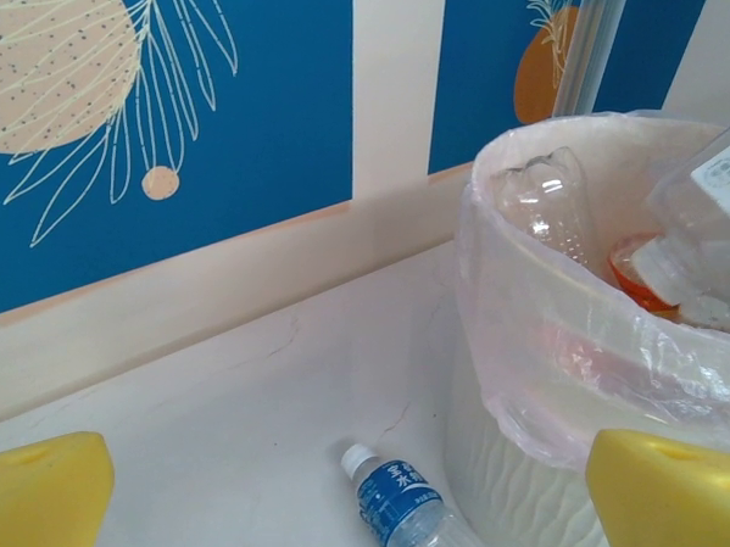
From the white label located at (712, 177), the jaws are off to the left as seen in the photo.
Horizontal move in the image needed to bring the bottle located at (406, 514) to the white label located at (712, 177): right.
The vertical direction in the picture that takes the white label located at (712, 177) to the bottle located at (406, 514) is down.
